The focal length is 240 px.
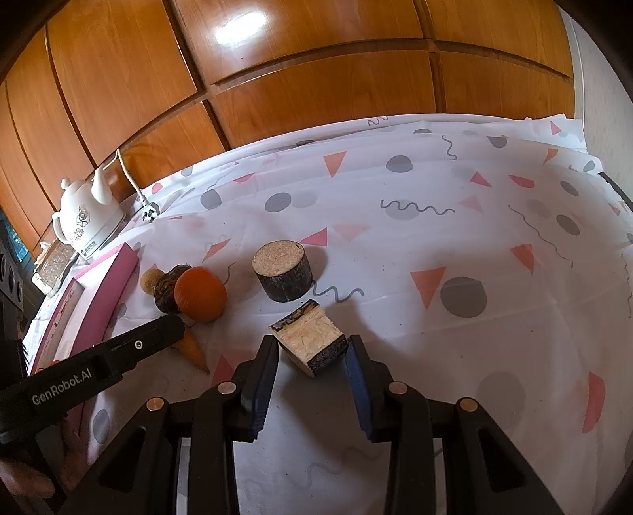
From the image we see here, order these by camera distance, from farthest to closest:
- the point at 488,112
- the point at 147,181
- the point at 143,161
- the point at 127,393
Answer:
1. the point at 147,181
2. the point at 143,161
3. the point at 488,112
4. the point at 127,393

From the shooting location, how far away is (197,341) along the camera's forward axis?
15.2 cm

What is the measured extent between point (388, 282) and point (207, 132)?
1.368ft

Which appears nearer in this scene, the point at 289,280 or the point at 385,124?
the point at 289,280

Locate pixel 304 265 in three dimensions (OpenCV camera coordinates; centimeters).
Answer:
(-0.4, -0.7, 15.2)

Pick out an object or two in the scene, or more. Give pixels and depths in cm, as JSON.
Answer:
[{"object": "carrot", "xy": [192, 349], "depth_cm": 14.3}]

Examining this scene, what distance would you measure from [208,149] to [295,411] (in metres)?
0.456

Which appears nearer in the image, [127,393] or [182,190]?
[127,393]

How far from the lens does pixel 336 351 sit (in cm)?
11.1

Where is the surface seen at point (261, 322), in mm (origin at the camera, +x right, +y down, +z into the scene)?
(-32, 30, 152)

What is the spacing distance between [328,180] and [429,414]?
0.242 m

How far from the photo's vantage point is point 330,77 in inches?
11.19

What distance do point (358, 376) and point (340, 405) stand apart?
0.029m

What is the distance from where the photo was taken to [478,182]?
0.191 meters

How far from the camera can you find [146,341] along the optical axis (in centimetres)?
11.2

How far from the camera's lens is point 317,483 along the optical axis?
7.9 cm

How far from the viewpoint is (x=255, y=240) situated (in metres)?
0.216

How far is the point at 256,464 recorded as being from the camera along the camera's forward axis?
9.0 centimetres
